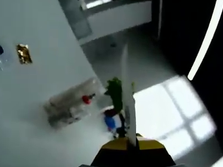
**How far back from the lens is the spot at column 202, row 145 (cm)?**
Around 175.8 centimetres.

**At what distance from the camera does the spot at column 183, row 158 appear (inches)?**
It's 69.7 inches away.

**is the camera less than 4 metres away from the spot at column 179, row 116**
Yep.

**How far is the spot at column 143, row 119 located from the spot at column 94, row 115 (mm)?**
It comes to 1831 millimetres.

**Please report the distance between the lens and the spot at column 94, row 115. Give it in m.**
It's about 0.810 metres away.

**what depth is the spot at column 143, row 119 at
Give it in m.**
I'd say 2.376 metres.

